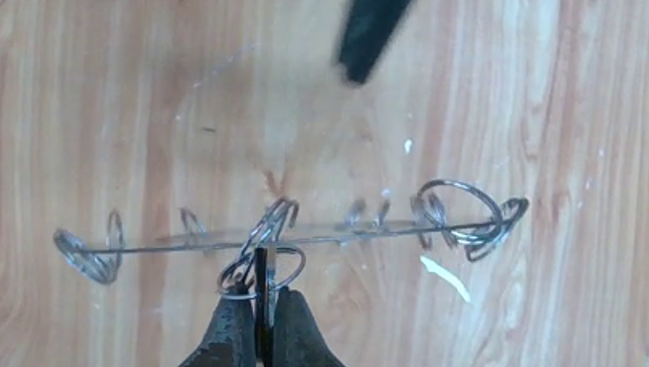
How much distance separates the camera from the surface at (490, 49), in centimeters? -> 36.4cm
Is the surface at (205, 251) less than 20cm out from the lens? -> no
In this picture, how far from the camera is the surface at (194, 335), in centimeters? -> 36.9cm
